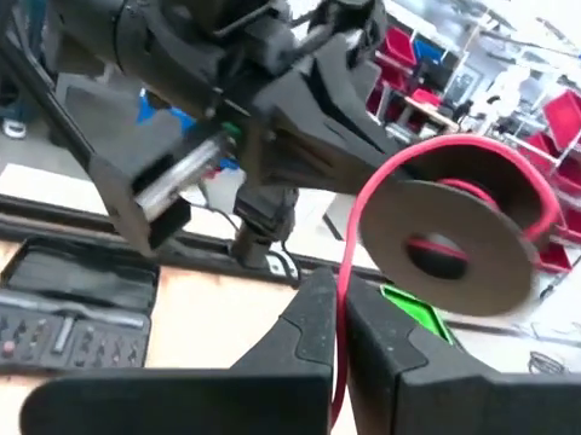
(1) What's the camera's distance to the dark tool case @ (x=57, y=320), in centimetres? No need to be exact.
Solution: 39 cm
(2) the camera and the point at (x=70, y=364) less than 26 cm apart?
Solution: No
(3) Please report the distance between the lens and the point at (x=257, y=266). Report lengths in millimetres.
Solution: 609 mm
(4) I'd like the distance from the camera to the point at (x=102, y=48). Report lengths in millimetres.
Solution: 214 mm
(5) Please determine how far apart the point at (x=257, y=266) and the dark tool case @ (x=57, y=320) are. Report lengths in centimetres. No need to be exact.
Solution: 28 cm
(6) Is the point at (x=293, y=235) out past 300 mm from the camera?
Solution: Yes
